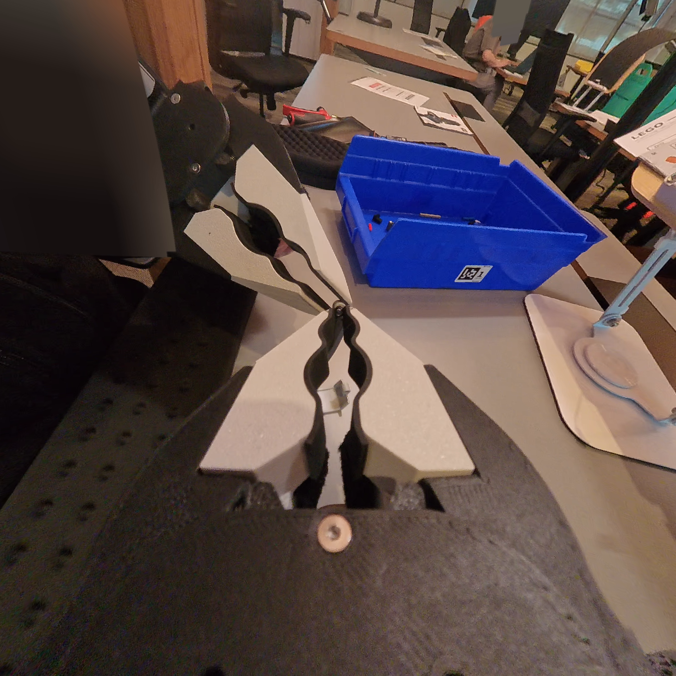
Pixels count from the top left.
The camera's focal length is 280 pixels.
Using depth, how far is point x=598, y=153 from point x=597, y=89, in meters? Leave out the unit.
2.303
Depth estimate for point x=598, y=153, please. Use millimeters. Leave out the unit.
791
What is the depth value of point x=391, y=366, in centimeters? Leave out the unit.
9.4
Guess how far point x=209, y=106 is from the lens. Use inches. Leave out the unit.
6.2
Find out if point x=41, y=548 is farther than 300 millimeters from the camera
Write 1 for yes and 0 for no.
0
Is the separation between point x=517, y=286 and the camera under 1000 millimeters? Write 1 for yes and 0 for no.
1
